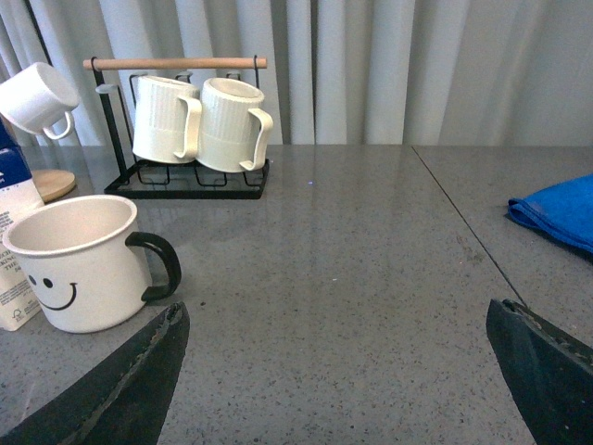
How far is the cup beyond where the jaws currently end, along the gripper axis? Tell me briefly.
Depth-wise, along the approach, the cup lies in front of the fingers by 0.141 m.
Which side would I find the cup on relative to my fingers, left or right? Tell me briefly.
The side of the gripper that the cup is on is the left.
